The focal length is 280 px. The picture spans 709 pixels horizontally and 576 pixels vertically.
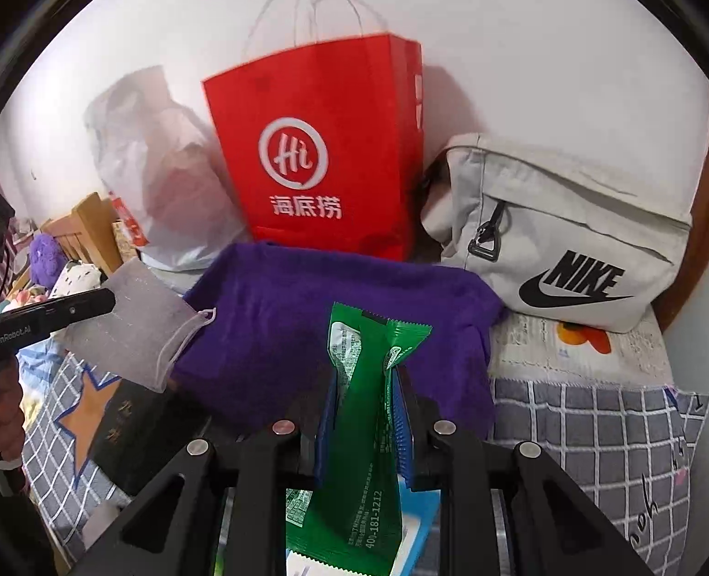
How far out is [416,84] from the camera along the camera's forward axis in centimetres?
24.6

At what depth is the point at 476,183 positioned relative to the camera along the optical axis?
0.247m

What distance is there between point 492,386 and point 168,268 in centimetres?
49.1

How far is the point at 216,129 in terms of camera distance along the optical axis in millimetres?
282

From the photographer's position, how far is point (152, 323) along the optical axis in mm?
157

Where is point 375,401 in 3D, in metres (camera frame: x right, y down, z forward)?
(0.008, 0.045, 0.106)

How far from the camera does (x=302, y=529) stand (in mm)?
72

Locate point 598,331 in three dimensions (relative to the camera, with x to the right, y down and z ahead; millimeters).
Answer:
(296, 49, 247)

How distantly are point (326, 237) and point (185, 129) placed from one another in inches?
10.76

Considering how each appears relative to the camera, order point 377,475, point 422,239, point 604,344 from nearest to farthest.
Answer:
1. point 377,475
2. point 604,344
3. point 422,239

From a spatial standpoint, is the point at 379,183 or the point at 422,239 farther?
the point at 422,239

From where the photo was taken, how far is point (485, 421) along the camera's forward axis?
177mm

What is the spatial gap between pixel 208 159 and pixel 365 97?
31.9 cm

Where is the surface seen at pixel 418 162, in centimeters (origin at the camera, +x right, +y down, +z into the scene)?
(7.6, -15.1, 31.0)

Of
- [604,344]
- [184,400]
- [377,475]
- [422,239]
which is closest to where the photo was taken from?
[377,475]

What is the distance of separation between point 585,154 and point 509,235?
0.200m

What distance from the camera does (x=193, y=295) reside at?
316 mm

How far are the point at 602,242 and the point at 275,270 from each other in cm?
38.1

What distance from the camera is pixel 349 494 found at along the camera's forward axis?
80mm

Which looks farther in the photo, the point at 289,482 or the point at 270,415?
the point at 270,415

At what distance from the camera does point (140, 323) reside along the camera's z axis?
0.151 meters

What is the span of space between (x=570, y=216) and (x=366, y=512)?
279 mm

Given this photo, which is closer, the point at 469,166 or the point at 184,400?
the point at 184,400
